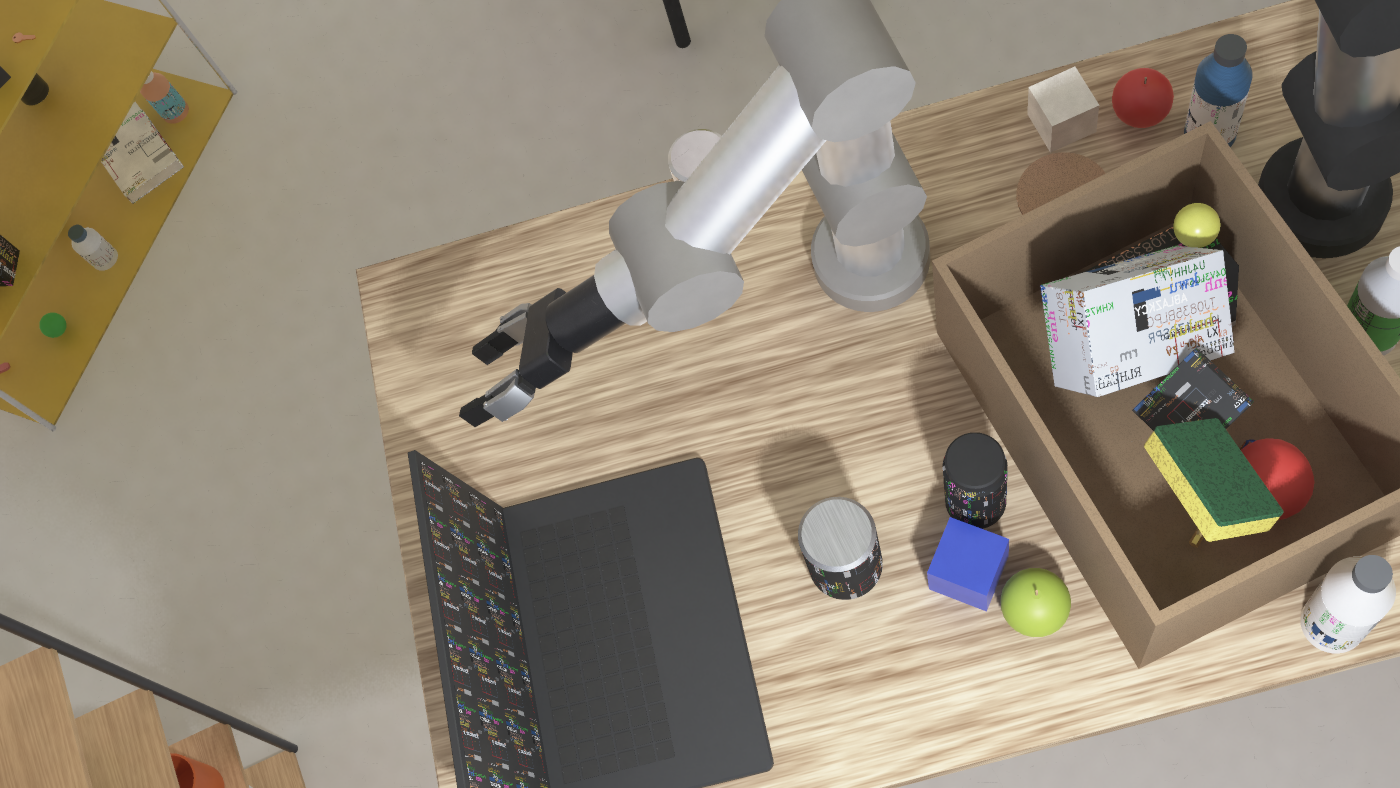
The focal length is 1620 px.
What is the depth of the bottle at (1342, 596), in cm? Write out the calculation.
Actual size ≈ 5.7 cm
Edge pixels: (1323, 579), (1375, 625)
Size in pixels = √((1375 - 1323)² + (625 - 579)²) = 69 px
Distance = focal length × actual size / size in pixels = 1620 × 5.7 / 69 = 133.8 cm
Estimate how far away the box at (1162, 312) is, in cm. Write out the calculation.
Actual size ≈ 17.4 cm
Edge pixels: (1049, 346), (1227, 294)
Size in pixels = √((1227 - 1049)² + (346 - 294)²) = 185 px
Distance = focal length × actual size / size in pixels = 1620 × 17.4 / 185 = 152.4 cm
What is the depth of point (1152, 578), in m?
1.564
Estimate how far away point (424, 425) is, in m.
1.756
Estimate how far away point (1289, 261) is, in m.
1.507
